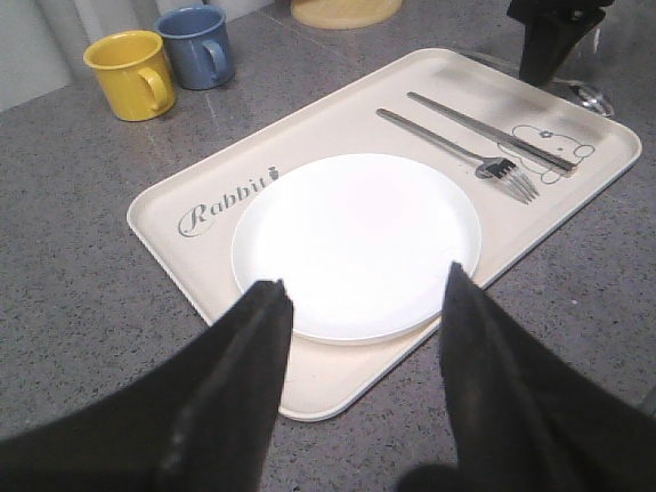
> what is distance between the blue mug seen at (194, 32) and the yellow mug seen at (128, 63)
(in millimetres)
approx 80 millimeters
> Measure how far the round white plate seen at (361, 232) and the fork seen at (495, 167) are from each other. (in millimetres)
~136 millimeters
> Between the blue mug seen at (194, 32) and the round white plate seen at (361, 232), which is at greater depth?
The blue mug is the farther one.
> hey which is further back, the yellow mug seen at (128, 63) or the fork seen at (495, 167)
The yellow mug, by depth.
